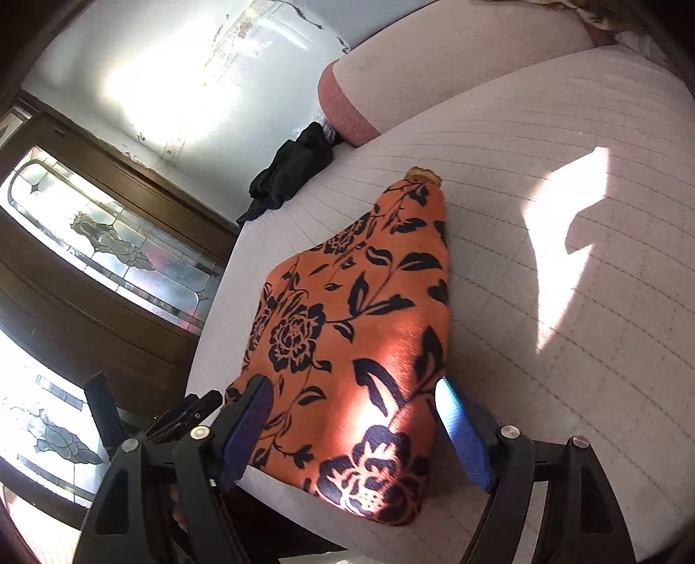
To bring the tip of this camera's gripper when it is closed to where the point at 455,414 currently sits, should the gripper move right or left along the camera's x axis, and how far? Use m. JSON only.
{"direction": "right", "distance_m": 0.038}

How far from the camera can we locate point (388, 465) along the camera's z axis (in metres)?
0.120

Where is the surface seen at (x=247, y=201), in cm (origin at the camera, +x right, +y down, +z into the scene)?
(-53.5, -53.0, 125.3)

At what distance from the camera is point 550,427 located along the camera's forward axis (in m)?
0.118

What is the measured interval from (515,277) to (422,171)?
151 millimetres

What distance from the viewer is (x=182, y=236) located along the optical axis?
3.554 feet

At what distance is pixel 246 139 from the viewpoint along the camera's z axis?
3.040ft

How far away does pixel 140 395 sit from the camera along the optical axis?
2.611 ft

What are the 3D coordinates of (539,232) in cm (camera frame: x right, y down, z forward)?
(16.1, -6.1, 18.3)

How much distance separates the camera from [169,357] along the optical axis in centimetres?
93.3

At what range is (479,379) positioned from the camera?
0.558 feet

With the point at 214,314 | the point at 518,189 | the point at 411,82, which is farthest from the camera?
the point at 214,314

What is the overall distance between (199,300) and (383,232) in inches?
45.10

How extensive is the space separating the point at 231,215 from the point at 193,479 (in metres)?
1.462

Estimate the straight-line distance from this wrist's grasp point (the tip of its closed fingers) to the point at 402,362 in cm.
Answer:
3.5

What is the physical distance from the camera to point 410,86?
1.448 feet

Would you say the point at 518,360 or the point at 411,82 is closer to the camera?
the point at 518,360

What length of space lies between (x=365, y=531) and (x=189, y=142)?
1.432 metres

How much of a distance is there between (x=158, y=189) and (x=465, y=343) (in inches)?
56.60

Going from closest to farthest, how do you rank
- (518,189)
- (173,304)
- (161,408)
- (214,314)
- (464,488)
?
1. (464,488)
2. (518,189)
3. (214,314)
4. (161,408)
5. (173,304)

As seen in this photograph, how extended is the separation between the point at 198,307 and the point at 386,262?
3.796 ft

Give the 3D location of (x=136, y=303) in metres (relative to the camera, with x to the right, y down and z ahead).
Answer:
(-0.905, -0.003, 0.867)

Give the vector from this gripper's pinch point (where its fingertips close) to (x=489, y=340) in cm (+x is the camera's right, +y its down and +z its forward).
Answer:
(10.0, -1.0, 4.9)

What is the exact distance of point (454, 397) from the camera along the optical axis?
0.311ft

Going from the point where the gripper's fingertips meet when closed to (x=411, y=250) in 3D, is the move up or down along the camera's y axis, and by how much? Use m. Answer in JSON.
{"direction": "up", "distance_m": 0.077}

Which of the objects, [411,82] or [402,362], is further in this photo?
[411,82]

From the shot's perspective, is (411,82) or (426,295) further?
(411,82)
